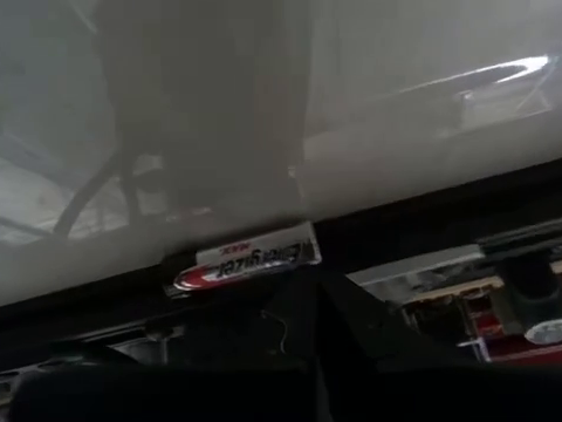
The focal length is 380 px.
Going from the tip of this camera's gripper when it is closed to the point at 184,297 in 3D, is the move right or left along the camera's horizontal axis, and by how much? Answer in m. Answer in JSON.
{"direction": "left", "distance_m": 0.041}

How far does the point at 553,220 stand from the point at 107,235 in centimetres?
13.4

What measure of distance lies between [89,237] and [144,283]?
0.107ft

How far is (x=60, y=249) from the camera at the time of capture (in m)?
0.11

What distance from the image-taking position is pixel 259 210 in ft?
0.35

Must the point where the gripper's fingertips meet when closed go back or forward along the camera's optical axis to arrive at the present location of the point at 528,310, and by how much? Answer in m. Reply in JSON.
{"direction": "forward", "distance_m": 0.942}

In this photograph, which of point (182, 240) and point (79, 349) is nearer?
point (182, 240)

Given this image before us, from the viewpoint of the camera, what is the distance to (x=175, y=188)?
9.1cm

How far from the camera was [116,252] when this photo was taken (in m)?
0.12

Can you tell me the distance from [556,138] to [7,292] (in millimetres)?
177

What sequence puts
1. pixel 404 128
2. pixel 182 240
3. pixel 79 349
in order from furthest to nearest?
pixel 79 349 → pixel 182 240 → pixel 404 128

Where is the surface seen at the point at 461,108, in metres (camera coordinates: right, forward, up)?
(0.039, 0.084, 0.022)

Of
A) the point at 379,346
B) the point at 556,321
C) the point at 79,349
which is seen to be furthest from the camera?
the point at 556,321

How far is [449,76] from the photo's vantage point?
73mm

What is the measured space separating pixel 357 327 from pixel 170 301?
0.256 ft

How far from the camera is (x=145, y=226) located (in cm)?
10.5

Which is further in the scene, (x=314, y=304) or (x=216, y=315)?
(x=216, y=315)

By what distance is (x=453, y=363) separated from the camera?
0.04m

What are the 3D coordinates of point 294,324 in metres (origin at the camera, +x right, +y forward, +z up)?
(0.002, 0.070, -0.021)

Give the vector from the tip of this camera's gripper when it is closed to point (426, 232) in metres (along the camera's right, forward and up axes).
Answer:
(0.038, 0.013, 0.012)

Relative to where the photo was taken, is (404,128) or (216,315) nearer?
(404,128)

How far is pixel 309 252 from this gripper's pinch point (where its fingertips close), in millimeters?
8

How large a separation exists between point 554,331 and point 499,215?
119.8 cm

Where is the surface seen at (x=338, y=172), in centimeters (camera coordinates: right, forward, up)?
(1.5, 9.8, 1.0)

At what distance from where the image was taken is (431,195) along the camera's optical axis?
0.12 metres

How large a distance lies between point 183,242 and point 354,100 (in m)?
0.07

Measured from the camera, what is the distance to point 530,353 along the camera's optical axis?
274.6 centimetres
